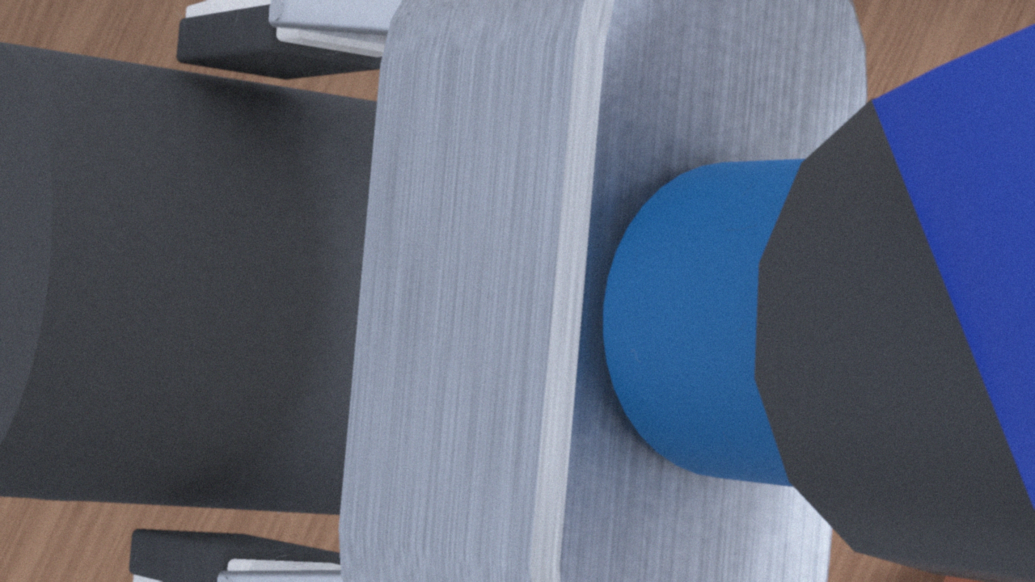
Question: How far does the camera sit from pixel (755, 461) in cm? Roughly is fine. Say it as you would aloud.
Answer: thirty-six centimetres

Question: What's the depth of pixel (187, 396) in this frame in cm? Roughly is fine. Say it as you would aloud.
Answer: forty-nine centimetres

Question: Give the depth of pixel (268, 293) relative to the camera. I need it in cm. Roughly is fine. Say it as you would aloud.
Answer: fifty centimetres

